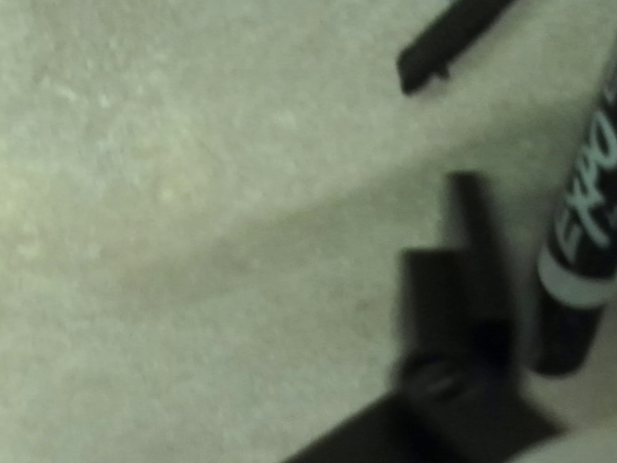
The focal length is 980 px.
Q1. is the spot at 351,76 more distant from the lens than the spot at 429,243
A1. No.

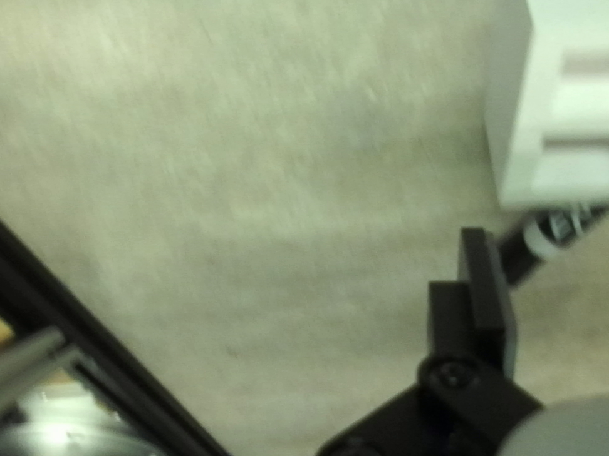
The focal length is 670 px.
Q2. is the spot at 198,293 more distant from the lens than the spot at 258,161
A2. Yes.

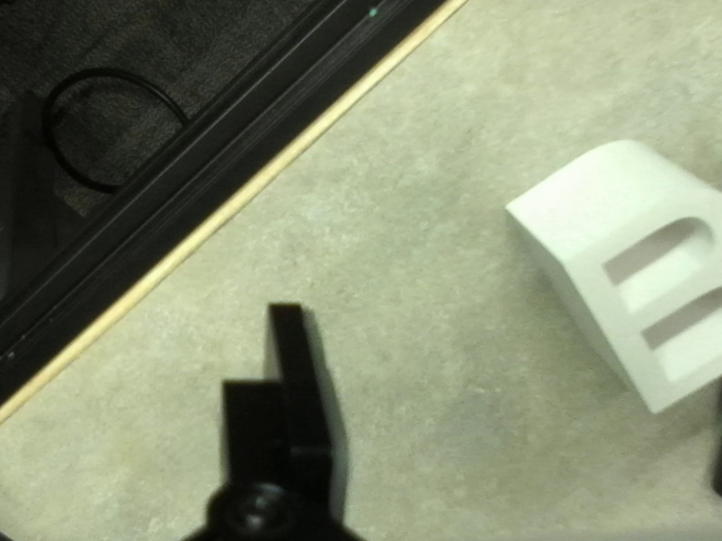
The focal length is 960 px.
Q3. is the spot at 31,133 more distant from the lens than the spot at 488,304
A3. Yes.

